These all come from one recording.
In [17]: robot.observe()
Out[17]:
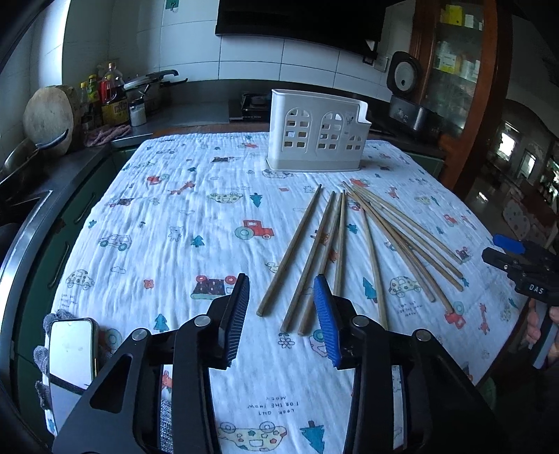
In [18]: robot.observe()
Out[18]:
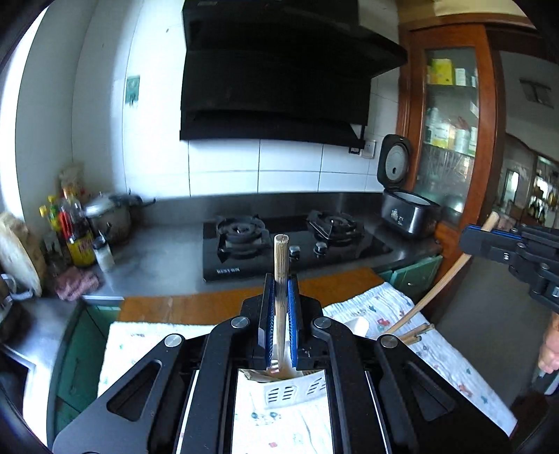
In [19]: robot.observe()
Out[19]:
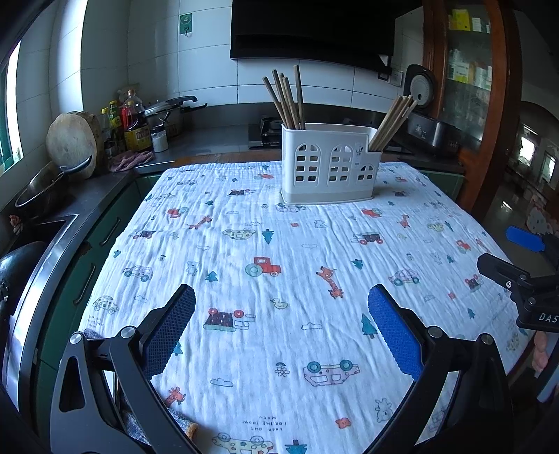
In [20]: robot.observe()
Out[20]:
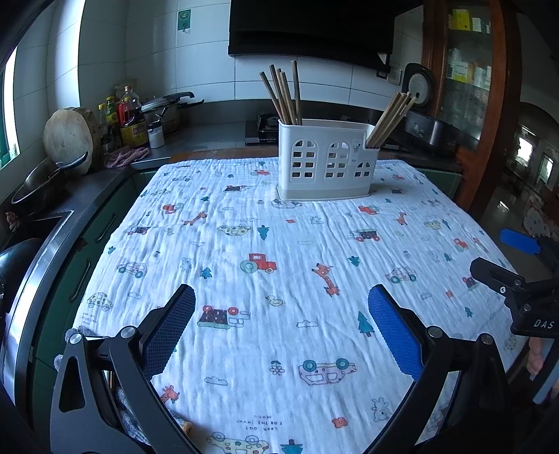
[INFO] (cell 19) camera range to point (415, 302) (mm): 228
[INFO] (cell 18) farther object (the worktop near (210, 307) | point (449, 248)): point (449, 248)
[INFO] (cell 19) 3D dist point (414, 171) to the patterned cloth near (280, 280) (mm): 614
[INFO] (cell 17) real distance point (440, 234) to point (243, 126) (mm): 576
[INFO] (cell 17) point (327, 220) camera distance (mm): 290
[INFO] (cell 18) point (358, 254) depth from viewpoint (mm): 804
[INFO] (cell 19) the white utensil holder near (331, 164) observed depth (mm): 366
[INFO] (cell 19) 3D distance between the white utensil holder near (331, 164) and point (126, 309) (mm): 390
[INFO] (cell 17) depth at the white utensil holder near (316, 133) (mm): 346
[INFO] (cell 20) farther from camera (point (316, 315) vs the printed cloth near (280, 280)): printed cloth near (280, 280)
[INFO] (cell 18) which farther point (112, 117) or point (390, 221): point (390, 221)
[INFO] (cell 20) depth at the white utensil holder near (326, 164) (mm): 366
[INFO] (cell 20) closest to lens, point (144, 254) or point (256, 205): point (144, 254)
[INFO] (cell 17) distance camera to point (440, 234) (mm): 298
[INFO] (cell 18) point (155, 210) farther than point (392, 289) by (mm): 302
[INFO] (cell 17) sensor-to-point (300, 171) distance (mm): 391
